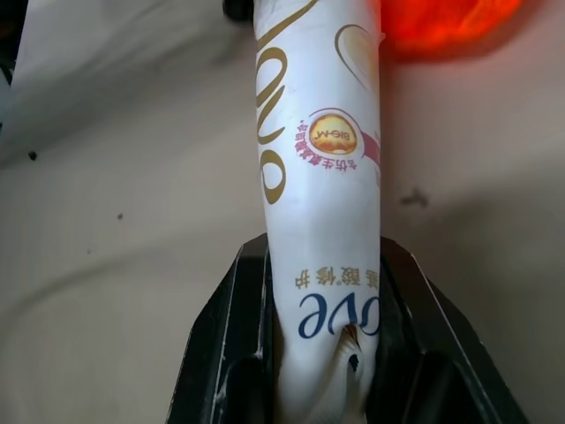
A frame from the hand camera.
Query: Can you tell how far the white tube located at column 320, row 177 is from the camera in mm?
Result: 65
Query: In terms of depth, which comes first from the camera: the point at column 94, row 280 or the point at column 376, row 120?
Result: point at column 376, row 120
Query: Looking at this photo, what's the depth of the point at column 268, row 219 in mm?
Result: 71
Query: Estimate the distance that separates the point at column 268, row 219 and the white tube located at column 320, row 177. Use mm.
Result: 14
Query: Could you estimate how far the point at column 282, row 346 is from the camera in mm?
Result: 61
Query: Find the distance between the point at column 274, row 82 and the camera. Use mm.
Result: 80
